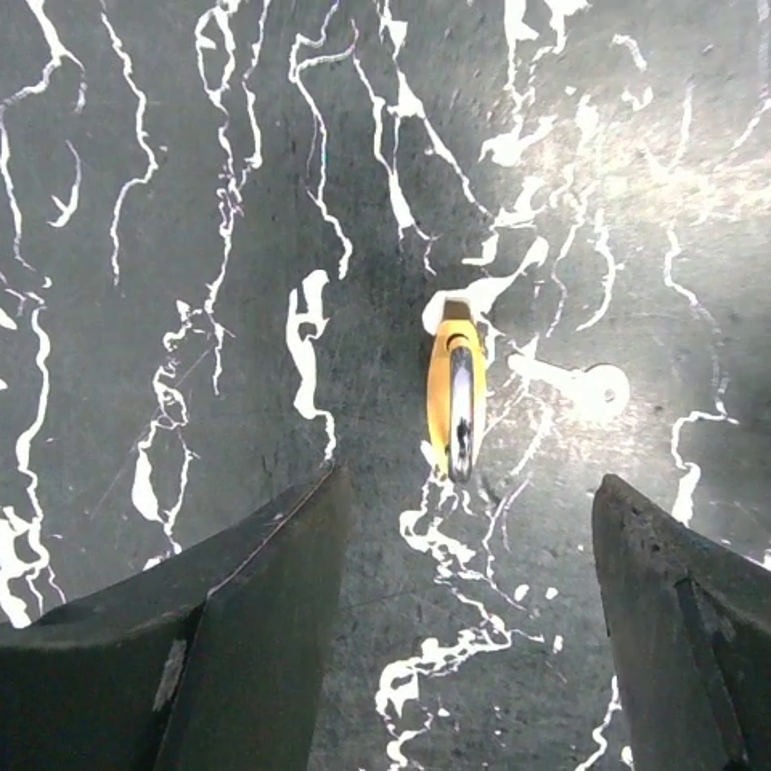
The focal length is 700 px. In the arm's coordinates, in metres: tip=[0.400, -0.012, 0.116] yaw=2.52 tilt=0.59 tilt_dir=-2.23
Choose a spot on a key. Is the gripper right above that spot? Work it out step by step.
Key: pixel (596, 389)
Going straight down, the gripper lands at: (464, 406)
Error right in the picture ≈ 0.047 m
Error up in the picture ≈ -0.008 m (measured in the arm's xy plane; from this camera angle, the point appears above the landing spot)
Picture right, in the arm's axes = (cos(yaw), sin(yaw)) = (cos(2.52), sin(2.52)) = (-0.813, 0.582)
Picture up, in the arm's axes = (-sin(yaw), cos(yaw)) = (-0.582, -0.813)
Move = error right × picture right + error up × picture up = 0.047 × (-0.813, 0.582) + (-0.008) × (-0.582, -0.813) = (-0.034, 0.034) m
New position = tip + move = (0.400, -0.012) + (-0.034, 0.034) = (0.366, 0.022) m
Length of the move = √((-0.034)² + 0.034²) = 0.048 m
Lined up (within 0.02 m)? 0.048 ≥ 0.02, so no
